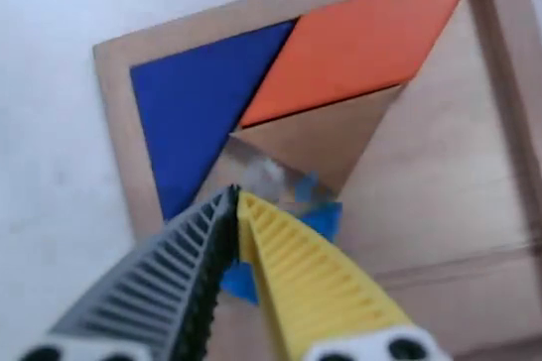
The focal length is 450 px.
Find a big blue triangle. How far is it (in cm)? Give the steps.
Pixel: (195, 107)
Endpoints: (137, 66), (235, 123)
Size in pixels = sqrt((235 - 137)^2 + (123 - 66)^2) = 113 px
Actual size: about 3.3 cm
Depth = focal length * actual size / size in pixels = 450 * 3.3 / 113 = 13.1 cm
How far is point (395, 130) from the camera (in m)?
0.13
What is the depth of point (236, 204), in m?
0.12
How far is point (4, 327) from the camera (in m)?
0.14
